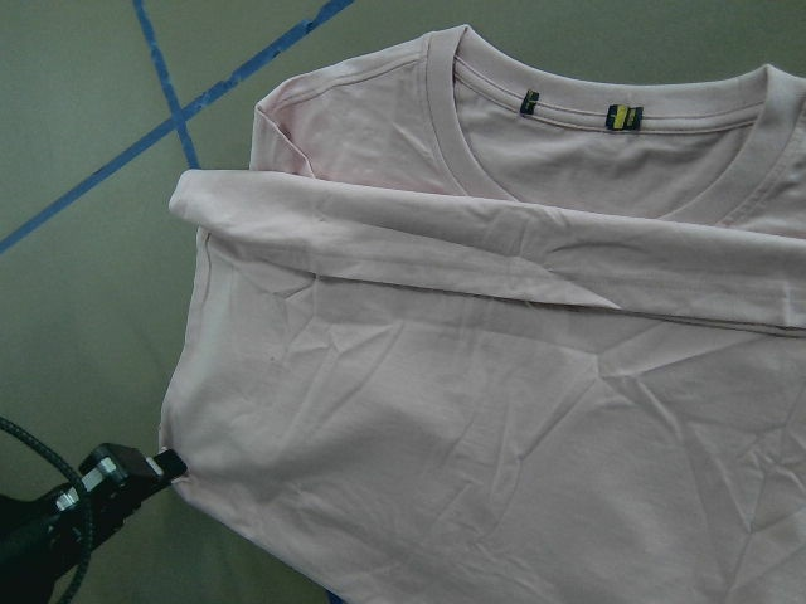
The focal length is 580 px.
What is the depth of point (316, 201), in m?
0.37
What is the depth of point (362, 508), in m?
0.38
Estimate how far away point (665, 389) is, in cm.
29.6
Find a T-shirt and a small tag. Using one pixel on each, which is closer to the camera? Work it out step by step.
T-shirt: at (494, 359), depth ≈ 33.5 cm
Small tag: at (622, 118), depth ≈ 29.6 cm
Depths: 29.6 < 33.5
Answer: small tag
